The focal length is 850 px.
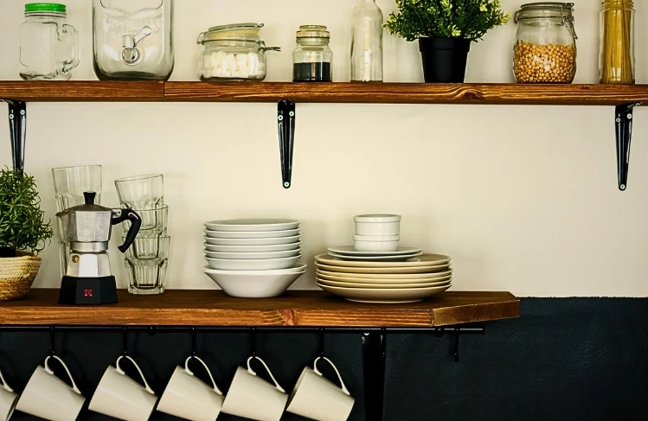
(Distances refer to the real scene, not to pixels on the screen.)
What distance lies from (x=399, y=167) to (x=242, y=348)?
0.62 metres

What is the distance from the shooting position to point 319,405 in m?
2.05

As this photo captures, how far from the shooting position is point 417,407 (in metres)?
2.21

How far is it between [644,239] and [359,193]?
0.75 meters

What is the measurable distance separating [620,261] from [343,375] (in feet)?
2.57

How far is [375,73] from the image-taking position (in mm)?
2088

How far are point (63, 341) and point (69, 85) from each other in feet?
2.21

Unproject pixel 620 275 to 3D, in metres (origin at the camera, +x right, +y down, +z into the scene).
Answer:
(0.78, 0.17, 2.23)

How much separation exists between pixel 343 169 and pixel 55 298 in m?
0.79

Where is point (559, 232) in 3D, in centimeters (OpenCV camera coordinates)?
(62, 6, 223)

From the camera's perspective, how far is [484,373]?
7.27ft

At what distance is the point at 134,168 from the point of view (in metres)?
2.22

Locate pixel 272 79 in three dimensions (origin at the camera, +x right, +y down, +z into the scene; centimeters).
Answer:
(-13, -34, 221)

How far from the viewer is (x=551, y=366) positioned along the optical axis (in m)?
2.22

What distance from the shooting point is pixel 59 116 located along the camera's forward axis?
2.23 meters

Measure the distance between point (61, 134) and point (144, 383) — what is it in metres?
0.68

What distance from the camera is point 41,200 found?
87.9 inches

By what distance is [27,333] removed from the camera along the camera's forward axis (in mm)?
2213
